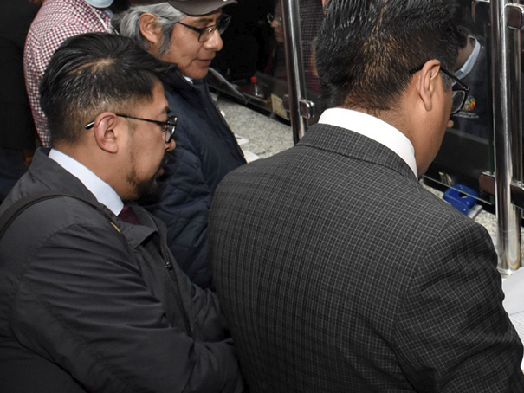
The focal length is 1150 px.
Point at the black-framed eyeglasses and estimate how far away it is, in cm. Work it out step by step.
Pixel: (159, 123)
Endpoints: (86, 124), (177, 127)
Apparent span = √((177 - 86)² + (127 - 124)²) = 91 px
Physical span ≈ 14.5 cm
Depth = focal length × physical span / apparent span = 1150 × 14.5 / 91 = 183.2 cm
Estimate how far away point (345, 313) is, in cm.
135.2
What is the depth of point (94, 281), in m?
1.556
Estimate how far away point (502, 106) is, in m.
2.098
